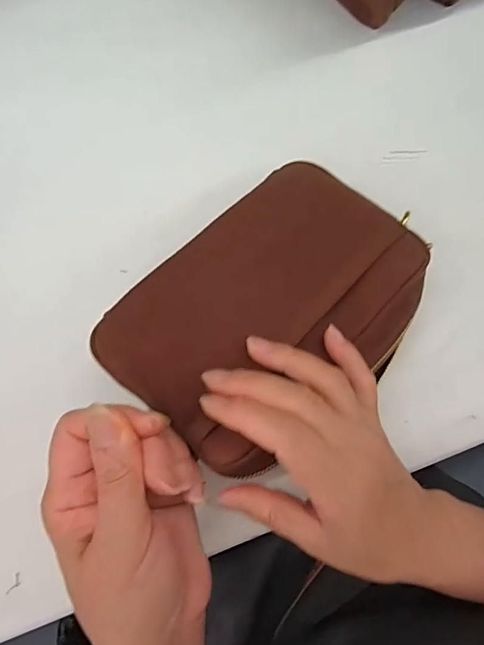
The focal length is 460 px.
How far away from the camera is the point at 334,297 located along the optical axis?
261mm

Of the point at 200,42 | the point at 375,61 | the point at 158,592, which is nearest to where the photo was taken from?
the point at 158,592

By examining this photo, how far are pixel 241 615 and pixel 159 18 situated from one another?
558 millimetres

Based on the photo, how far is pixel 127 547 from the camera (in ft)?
0.652

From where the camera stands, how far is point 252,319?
0.840 feet

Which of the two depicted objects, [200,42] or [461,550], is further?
[200,42]

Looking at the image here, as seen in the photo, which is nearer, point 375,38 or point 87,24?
point 375,38

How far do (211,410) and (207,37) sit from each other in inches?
14.70

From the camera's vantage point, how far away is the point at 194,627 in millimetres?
228

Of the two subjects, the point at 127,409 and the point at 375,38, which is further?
the point at 375,38

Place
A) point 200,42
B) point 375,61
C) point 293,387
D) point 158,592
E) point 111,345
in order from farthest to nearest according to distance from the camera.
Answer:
1. point 200,42
2. point 375,61
3. point 111,345
4. point 293,387
5. point 158,592

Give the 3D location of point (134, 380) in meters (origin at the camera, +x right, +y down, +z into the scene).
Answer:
(-0.055, 0.032, 0.257)

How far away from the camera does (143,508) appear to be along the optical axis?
0.207m

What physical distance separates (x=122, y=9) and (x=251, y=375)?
0.413 metres

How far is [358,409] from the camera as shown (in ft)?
0.759

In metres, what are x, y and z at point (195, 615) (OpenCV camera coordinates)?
(-0.020, 0.143, 0.225)

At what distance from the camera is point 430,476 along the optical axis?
1.643ft

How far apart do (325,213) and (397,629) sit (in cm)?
25.4

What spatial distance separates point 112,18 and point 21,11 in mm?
79

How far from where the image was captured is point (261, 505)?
0.230 meters

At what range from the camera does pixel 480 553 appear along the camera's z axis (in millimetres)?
242

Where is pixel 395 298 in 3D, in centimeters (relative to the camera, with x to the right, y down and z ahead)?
(9.3, -1.3, 26.2)

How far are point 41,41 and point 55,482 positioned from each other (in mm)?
408
